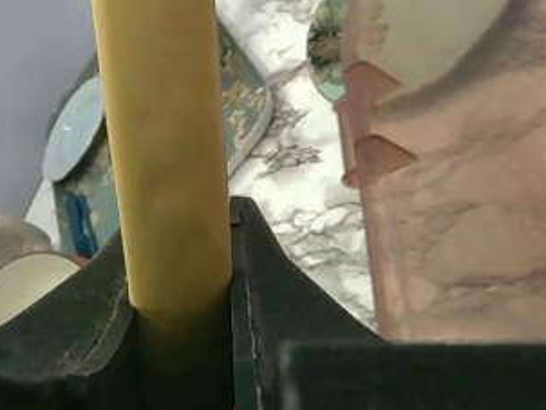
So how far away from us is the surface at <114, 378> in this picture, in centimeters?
7.8
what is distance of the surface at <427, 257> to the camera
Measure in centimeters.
45.1
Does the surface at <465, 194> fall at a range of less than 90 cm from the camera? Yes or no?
yes
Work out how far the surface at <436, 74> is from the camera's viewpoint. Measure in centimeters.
50.1
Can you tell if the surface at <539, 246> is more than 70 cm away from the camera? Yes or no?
no
